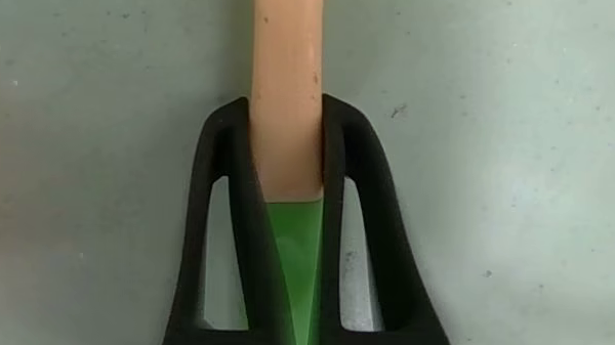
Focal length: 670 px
### Can you measure the spot at pixel (x=25, y=90) to the spot at pixel (x=33, y=199), in centimetres? Round it.
2 cm.

### Can you measure the spot at pixel (x=528, y=300) to the spot at pixel (x=109, y=242), in centimetres? Round it.
9 cm.

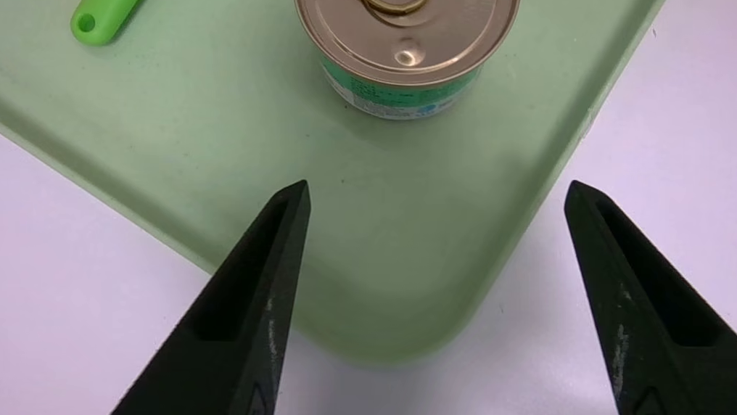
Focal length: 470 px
### Can you measure the spot at pixel (x=357, y=191) to the spot at pixel (x=109, y=300), in centimetres? Round it.
9 cm.

### Can you measure the spot at pixel (x=352, y=35) to the spot at pixel (x=584, y=222), in centimetres? Round it.
8 cm.

